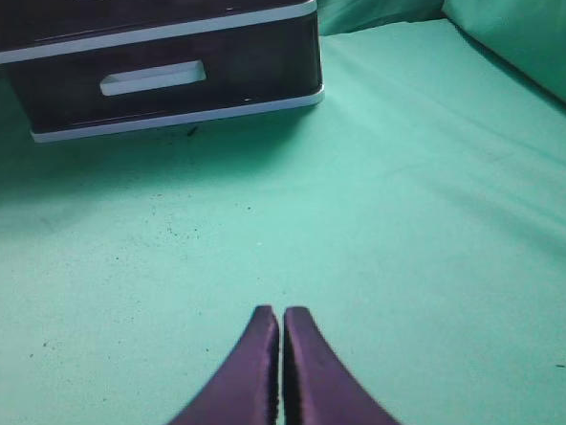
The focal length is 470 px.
> Which of the point at (462, 343) and the point at (205, 255) is at the front, depth-wise? Answer in a sentence.
The point at (462, 343) is in front.
> Camera-to-point at (424, 39) range? Answer in inches. Tell me briefly.
Roughly 21.9 in from the viewpoint.
> am i right that the point at (556, 161) is further from camera than the point at (83, 157)
(Y/N)
N.
> Which object lies further away from the lens, the point at (466, 215) or the point at (126, 414)? Tell me briefly.
The point at (466, 215).
> Judging from the image, how far is the point at (424, 39) from the point at (205, 255)? Answer in inches. Tell me briefly.
Estimated: 15.5 in.
> Judging from the image, how far is the point at (466, 215) from the point at (556, 161)? Answer in inches. Tell me briefly.
Somewhere around 3.6 in.
> Let me check the distance from the point at (83, 157) to the point at (126, 414). Answer in inches. Tell me briefly.
roughly 11.9 in
